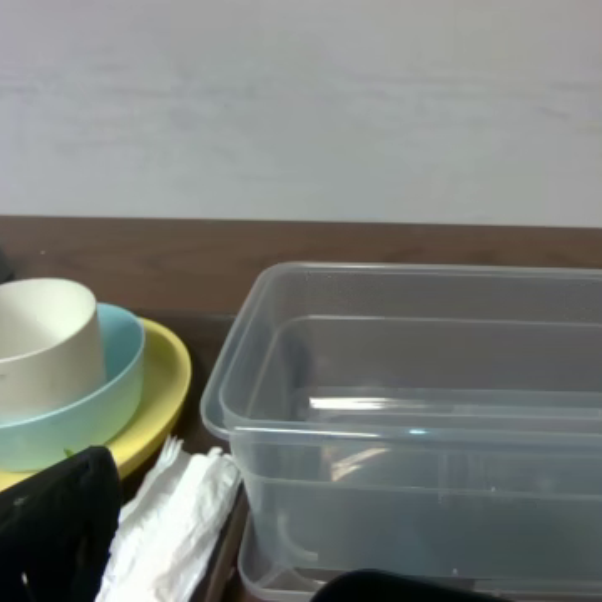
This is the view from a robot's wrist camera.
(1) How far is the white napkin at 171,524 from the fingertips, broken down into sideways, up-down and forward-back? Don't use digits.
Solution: Ninety-seven millimetres to the left / one hundred twenty-eight millimetres down / one hundred twelve millimetres forward
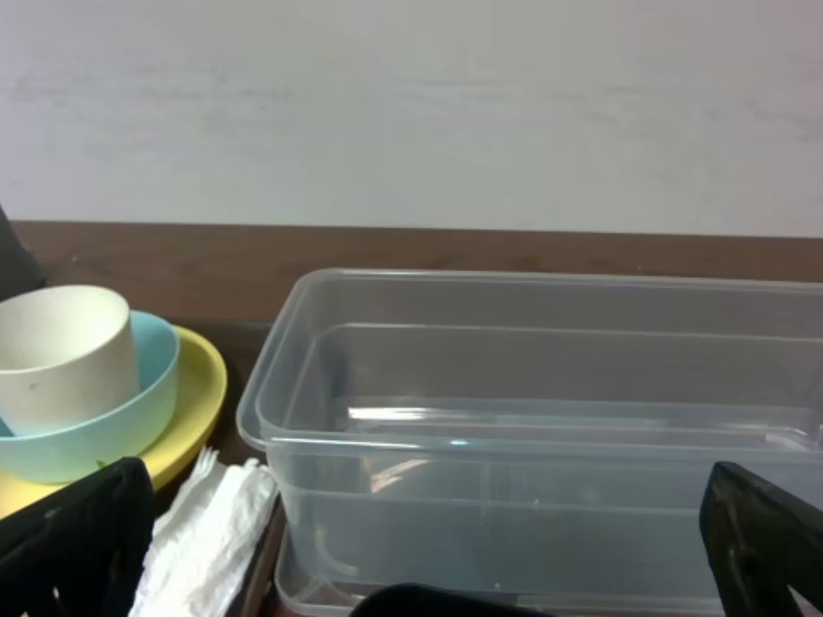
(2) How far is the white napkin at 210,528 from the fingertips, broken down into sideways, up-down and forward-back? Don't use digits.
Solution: Ninety-seven millimetres to the left / one hundred twenty-seven millimetres down / one hundred sixteen millimetres forward
